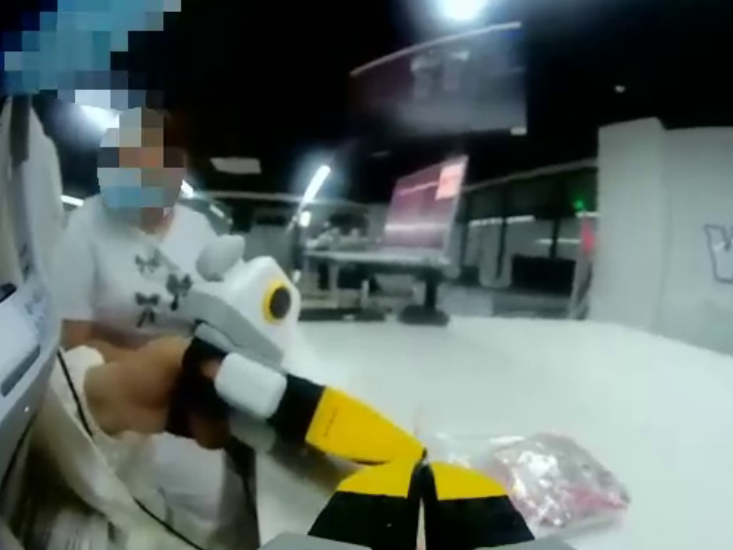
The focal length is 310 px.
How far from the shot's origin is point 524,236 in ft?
12.782

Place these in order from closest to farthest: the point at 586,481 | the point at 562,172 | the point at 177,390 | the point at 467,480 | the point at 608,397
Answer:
the point at 467,480
the point at 586,481
the point at 177,390
the point at 608,397
the point at 562,172

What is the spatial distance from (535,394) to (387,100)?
868 mm

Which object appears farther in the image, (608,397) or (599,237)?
(599,237)

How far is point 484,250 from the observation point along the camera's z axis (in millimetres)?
4498

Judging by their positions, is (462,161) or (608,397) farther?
(462,161)

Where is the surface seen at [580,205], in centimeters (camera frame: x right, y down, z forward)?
(256.5, -96.7, 313.9)

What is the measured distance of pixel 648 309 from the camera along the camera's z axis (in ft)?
6.247

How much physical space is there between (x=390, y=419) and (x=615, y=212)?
3.225m

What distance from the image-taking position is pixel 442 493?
2.87 inches

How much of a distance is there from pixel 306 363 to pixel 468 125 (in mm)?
634

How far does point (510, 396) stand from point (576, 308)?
116.49 inches

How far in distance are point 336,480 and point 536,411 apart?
0.637 feet

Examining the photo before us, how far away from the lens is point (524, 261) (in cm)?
322.5

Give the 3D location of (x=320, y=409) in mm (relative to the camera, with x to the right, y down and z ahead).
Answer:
(-22, 58, 128)

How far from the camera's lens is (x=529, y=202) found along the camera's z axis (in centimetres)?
385.6

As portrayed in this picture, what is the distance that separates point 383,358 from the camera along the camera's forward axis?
0.373 metres

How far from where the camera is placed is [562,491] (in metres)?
0.100

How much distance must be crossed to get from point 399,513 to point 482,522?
0.022m

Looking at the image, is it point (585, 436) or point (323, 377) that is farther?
point (323, 377)

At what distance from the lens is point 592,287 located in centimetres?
248.2

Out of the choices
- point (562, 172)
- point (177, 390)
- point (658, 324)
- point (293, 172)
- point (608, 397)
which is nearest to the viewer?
point (177, 390)

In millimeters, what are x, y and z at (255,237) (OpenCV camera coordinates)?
(-1740, -619, 4671)
